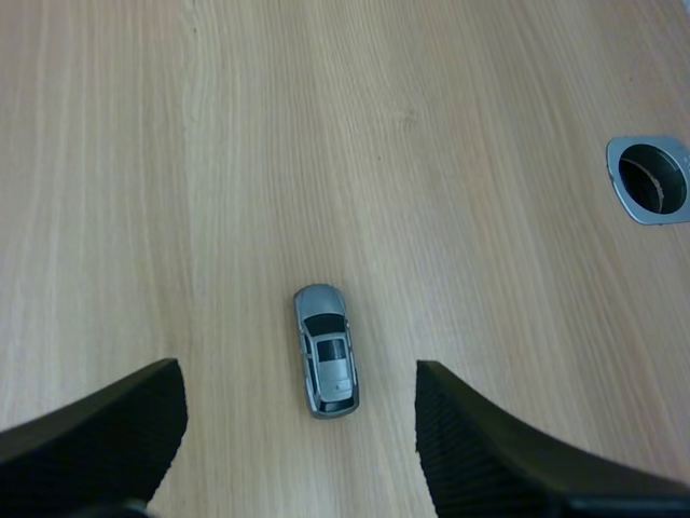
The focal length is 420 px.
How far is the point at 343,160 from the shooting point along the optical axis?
260mm

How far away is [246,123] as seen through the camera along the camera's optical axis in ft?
0.838

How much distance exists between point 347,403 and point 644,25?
38.3cm

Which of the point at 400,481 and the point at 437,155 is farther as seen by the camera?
the point at 437,155

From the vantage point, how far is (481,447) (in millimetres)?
73

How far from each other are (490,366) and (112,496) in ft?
0.668

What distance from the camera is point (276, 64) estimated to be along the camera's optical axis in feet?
0.889

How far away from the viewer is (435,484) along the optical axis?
0.094 m

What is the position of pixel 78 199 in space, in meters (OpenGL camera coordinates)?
(-0.147, 0.035, -0.225)

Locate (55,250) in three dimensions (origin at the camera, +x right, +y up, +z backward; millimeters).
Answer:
(-153, 7, -216)

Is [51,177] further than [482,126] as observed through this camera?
No

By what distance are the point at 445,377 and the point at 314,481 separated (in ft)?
0.460

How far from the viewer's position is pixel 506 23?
316 mm

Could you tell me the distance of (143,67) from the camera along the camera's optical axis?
0.254 meters

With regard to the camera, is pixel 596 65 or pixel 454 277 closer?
pixel 454 277

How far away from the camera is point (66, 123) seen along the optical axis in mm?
236

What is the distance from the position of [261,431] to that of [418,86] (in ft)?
0.779

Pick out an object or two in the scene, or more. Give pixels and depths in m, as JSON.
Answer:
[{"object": "car", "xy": [326, 350], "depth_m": 0.205}]
